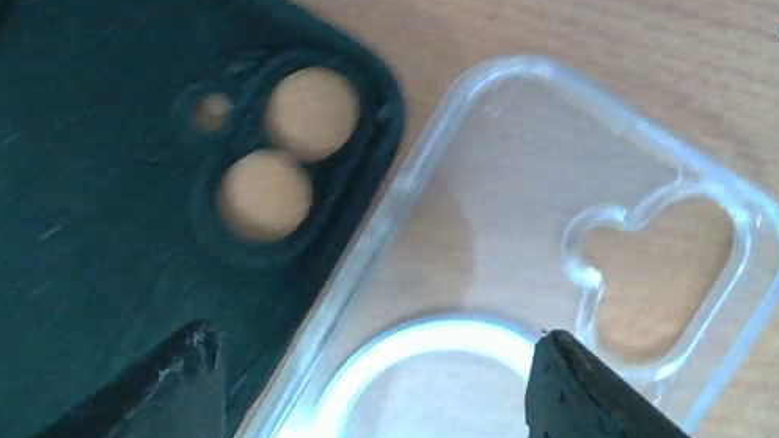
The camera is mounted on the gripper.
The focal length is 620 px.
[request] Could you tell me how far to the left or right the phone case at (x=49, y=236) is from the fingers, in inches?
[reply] Approximately 2.3 in to the left.
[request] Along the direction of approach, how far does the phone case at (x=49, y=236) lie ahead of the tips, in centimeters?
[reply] Around 1.7 cm forward.
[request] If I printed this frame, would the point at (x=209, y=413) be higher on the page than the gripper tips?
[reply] No.
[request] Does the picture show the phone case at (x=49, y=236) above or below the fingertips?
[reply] The phone case at (x=49, y=236) appears above the fingertips in the picture.
